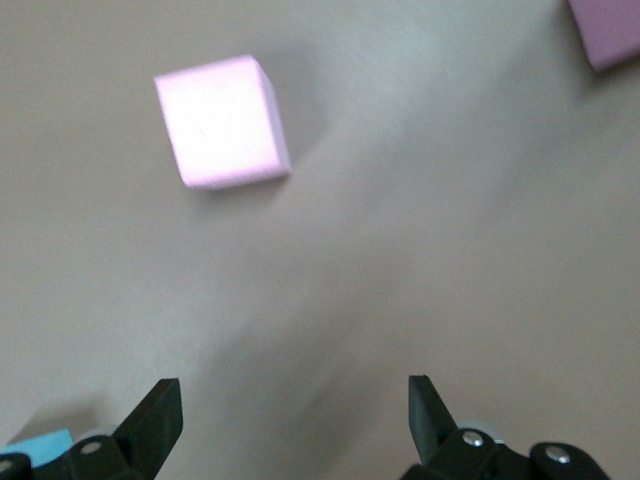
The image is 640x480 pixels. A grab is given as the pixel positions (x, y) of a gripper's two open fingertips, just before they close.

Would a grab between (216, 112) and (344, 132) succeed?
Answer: No

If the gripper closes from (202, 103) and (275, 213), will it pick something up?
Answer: No

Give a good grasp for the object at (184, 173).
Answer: [[170, 142], [295, 121]]

